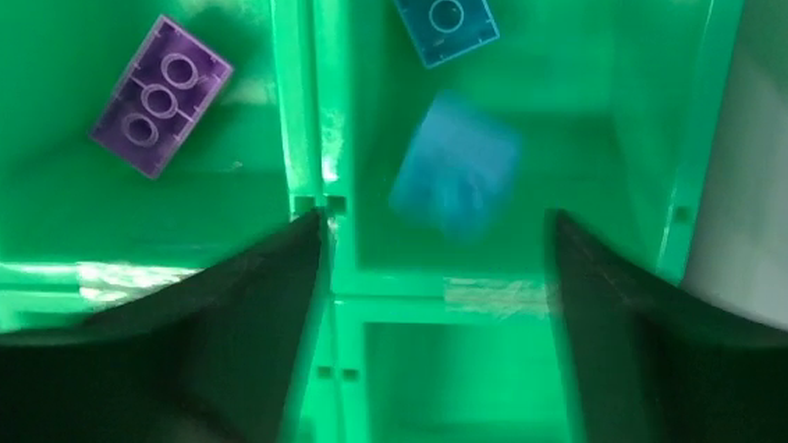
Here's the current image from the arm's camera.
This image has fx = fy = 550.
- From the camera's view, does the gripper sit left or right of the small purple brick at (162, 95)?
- right
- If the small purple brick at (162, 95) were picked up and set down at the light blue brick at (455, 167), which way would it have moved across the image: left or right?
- right
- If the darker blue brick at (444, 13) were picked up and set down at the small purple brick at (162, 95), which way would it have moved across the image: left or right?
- left
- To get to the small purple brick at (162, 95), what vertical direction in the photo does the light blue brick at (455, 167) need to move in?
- up
